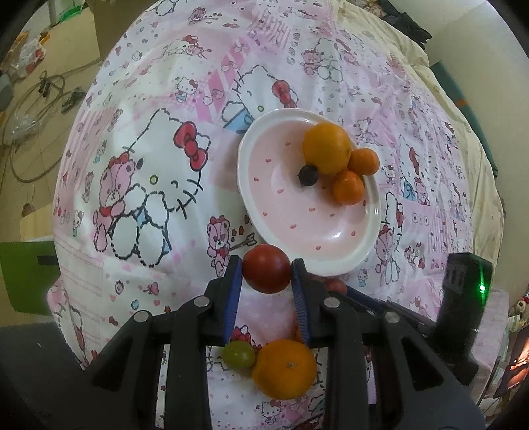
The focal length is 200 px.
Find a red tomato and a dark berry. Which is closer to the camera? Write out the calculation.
Red tomato: at (265, 265), depth ≈ 11.5 cm
Dark berry: at (307, 175), depth ≈ 22.0 cm
Comparison: 11.5 < 22.0
Closer to the camera: red tomato
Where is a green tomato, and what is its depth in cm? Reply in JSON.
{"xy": [237, 354], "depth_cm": 14.1}
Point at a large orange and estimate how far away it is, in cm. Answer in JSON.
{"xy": [283, 372], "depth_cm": 13.0}
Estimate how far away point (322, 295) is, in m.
0.086
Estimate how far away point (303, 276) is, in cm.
10.1
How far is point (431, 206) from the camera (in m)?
0.322
